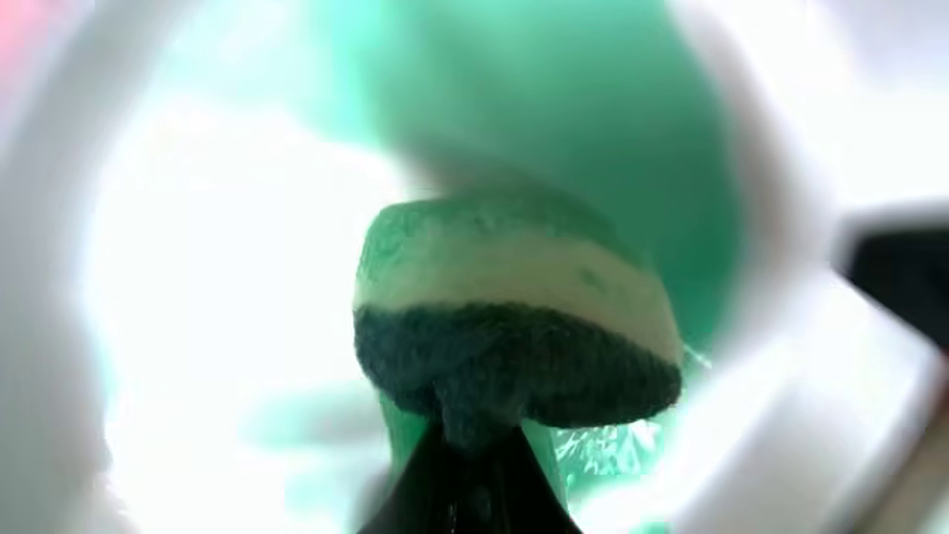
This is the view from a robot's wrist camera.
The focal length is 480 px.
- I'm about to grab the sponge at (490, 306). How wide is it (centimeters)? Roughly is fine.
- 4 centimeters.
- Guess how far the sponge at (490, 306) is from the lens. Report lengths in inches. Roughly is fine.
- 3 inches.
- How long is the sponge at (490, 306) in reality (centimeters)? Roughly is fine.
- 6 centimeters.
